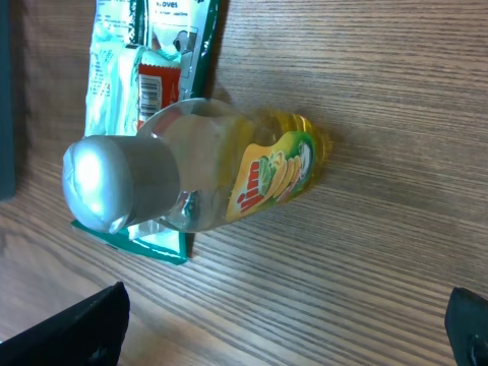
Q1. If the barcode is the target, is a leftward correction in the camera view the wrong move?
A1. no

Q2. Nudging the barcode so it sits nearer the image's vertical centre line means moving it which way, right or left?
A2. right

Q3. Considering only the barcode and the small yellow translucent bottle at (215, 163), is the small yellow translucent bottle at (215, 163) in the background or the foreground?
A3. the foreground

